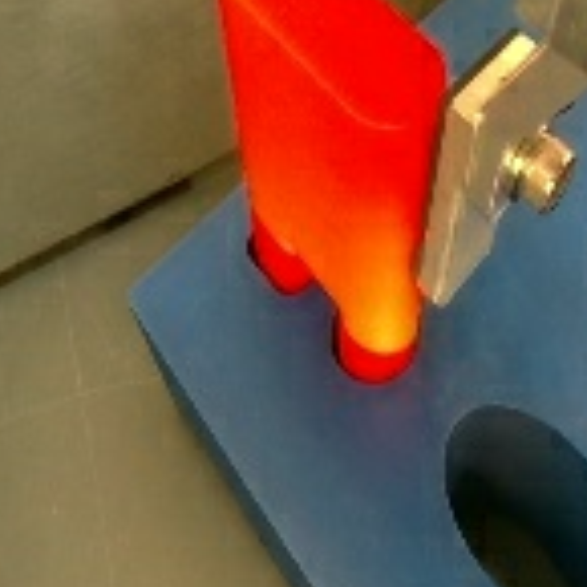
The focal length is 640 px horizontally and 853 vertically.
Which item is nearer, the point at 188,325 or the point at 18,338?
the point at 188,325

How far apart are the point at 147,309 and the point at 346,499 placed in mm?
88

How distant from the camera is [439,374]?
19.5 cm

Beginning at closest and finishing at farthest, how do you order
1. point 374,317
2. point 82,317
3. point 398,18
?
point 398,18, point 374,317, point 82,317

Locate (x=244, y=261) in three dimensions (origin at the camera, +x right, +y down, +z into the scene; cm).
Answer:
(-1.7, -0.9, 22.6)

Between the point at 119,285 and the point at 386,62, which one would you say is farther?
the point at 119,285

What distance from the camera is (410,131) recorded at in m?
0.13

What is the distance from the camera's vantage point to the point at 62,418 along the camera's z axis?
22.5 centimetres

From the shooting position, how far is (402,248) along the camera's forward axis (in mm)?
157

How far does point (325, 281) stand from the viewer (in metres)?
0.18

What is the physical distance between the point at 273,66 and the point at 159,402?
0.11m

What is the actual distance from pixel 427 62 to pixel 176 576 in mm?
133

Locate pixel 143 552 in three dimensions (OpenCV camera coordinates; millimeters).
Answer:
(-46, 60, 198)

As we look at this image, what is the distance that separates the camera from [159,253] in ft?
0.83

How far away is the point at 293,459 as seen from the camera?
0.592 feet

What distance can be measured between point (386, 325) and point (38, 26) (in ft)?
0.54

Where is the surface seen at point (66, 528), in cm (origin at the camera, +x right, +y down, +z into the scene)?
(-7.3, 5.7, 20.6)

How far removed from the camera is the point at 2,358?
242mm

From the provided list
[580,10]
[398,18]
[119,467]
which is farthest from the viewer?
[119,467]

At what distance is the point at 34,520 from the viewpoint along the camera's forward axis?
20.9 centimetres

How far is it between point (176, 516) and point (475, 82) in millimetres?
134

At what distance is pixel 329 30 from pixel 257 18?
0.061ft

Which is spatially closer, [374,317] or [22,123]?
[374,317]
